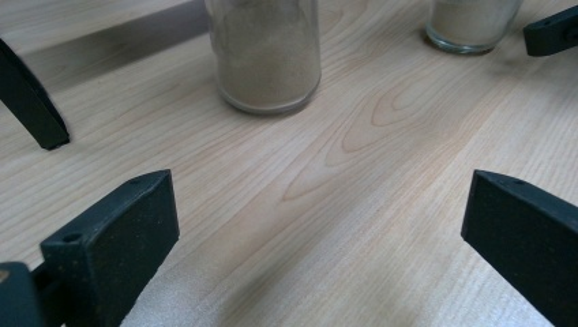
<question>In terms of distance from the camera, does point (101, 117) exceed point (276, 199)? Yes or no?</question>
<answer>yes</answer>
<question>Along the viewing direction, how far away is point (458, 57) in cm? A rough figure will do.</question>
<answer>15 centimetres</answer>
<question>Point (470, 93) is how far from the camera in cm? A rough figure will do.</question>
<answer>13 centimetres</answer>
<question>How far does point (169, 135) lie from the point of view of this shot in cm? A rough figure will do.</question>
<answer>12 centimetres</answer>
